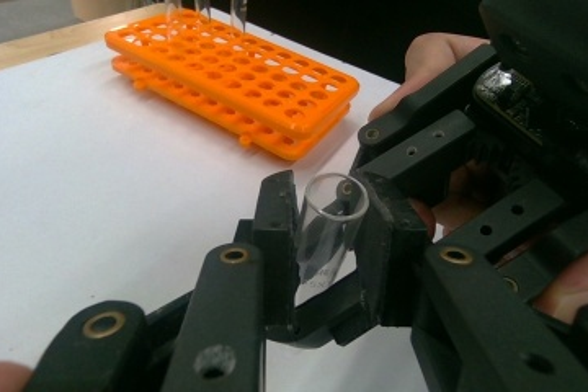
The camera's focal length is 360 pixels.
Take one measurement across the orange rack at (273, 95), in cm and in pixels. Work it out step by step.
Actual size ≈ 24.5 cm
Opposite edges: (110, 32), (332, 125)
Size in pixels = √((332 − 110)² + (125 − 32)²) = 241 px
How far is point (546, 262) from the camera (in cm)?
9.2
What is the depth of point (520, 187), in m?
0.108
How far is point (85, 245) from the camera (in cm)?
24.0
